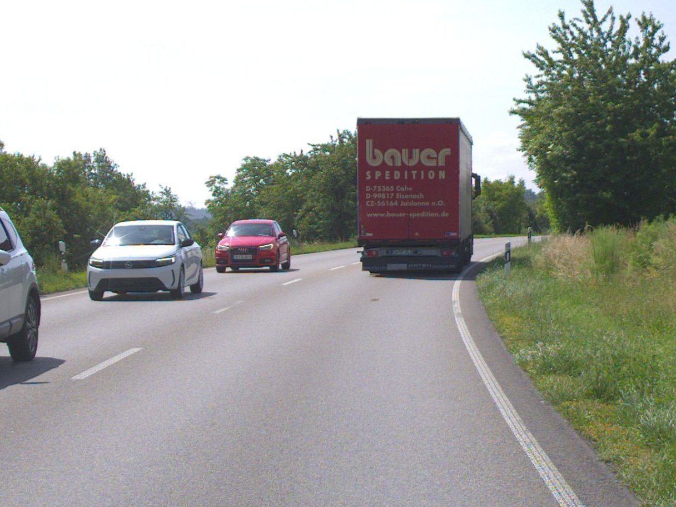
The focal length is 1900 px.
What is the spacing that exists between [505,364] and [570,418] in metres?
5.00

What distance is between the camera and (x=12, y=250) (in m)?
18.7

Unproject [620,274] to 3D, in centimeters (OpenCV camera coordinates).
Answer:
(525, 38, 3542)

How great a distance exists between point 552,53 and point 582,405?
55431mm

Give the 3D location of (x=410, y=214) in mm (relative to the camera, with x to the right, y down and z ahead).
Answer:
(1778, -948, 46523)

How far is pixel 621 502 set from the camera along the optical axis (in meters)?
10.3

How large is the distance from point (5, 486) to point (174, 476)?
1017mm

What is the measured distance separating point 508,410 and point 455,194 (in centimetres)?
3136

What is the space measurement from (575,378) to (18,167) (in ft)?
151

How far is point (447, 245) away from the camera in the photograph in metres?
50.0

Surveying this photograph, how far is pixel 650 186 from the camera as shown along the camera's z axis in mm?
70116

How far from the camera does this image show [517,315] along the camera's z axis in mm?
28298

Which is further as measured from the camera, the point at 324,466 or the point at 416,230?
the point at 416,230

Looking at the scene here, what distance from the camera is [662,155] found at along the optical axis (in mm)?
67961

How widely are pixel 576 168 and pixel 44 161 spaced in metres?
19.4

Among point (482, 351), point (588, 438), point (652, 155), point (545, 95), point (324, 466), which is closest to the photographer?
point (324, 466)

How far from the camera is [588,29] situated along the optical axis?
72.2 m

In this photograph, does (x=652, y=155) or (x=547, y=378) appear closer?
(x=547, y=378)

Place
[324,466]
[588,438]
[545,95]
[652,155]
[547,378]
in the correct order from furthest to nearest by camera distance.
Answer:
1. [545,95]
2. [652,155]
3. [547,378]
4. [588,438]
5. [324,466]

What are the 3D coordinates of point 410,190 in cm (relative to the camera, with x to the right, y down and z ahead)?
(177, -153, 4650)

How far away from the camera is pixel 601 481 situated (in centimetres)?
1107

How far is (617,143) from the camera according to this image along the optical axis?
222 ft
